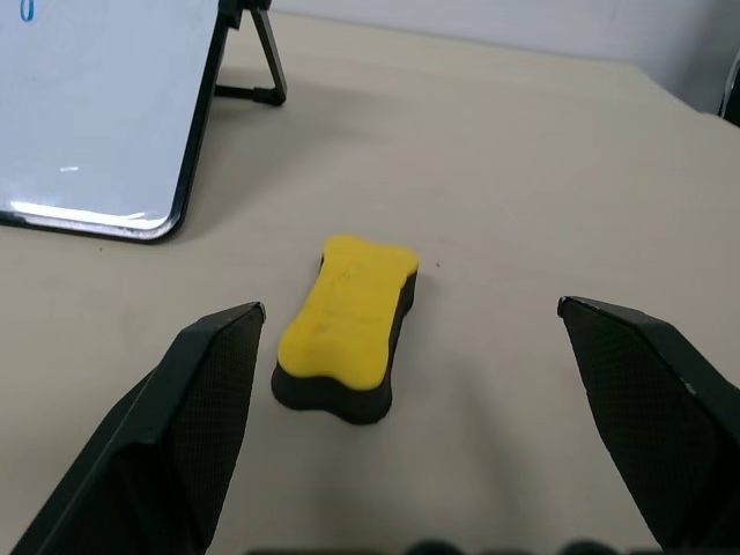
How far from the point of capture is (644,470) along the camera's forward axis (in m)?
0.074

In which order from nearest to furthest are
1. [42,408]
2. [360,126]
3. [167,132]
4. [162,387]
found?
1. [162,387]
2. [42,408]
3. [167,132]
4. [360,126]

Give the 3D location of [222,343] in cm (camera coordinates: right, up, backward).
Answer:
(-2.4, -1.2, -7.9)

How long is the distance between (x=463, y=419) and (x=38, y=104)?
0.210m

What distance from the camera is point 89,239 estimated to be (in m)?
0.185

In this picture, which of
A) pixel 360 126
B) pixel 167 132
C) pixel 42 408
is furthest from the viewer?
pixel 360 126

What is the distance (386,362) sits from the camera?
0.455ft

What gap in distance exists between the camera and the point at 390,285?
163mm

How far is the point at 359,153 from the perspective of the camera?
0.274 m

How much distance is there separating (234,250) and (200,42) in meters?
0.097

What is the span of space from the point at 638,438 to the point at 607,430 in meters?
0.010

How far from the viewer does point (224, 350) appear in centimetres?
8.0

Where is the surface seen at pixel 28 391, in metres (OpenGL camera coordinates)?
(-0.103, -0.035, -0.138)

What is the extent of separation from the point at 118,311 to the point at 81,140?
0.077m

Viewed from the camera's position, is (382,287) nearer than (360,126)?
Yes

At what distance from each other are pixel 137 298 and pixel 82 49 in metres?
0.118

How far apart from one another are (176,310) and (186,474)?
0.375 feet

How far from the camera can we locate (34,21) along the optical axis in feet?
0.649

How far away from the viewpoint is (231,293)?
177mm

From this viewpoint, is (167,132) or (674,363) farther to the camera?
(167,132)

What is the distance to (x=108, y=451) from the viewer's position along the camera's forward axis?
57 mm

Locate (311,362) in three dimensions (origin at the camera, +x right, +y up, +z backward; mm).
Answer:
(-16, -26, -136)
